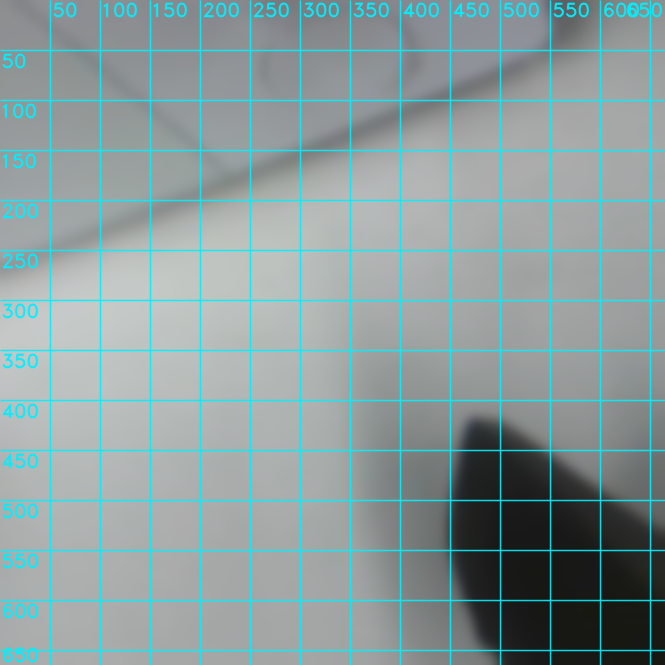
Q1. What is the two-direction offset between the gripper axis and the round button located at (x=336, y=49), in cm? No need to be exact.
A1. 3 centimetres to the right and 5 centimetres up should do it.

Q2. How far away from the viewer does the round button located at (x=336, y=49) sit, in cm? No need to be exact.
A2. Roughly 18 centimetres.

